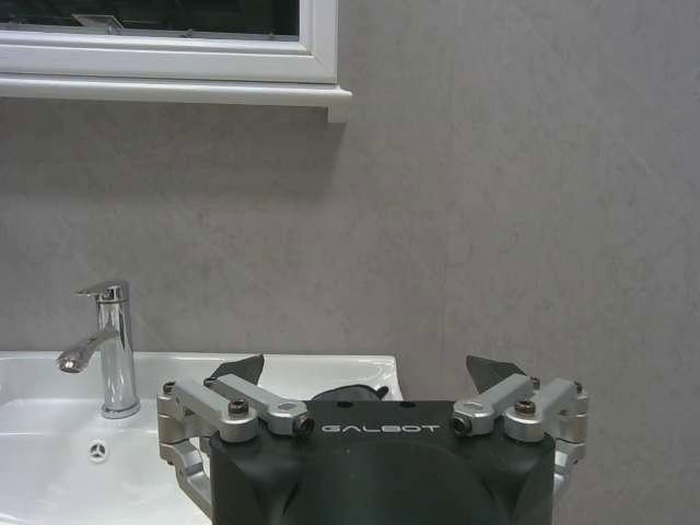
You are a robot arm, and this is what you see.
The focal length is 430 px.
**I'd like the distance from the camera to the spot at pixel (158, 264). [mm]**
659 millimetres

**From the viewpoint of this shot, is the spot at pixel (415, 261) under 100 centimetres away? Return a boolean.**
true

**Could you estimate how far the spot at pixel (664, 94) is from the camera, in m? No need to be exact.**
0.67 metres

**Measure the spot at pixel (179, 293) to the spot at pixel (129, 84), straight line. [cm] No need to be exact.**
30 centimetres

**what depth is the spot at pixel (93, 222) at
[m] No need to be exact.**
0.65 metres

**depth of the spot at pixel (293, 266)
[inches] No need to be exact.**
26 inches

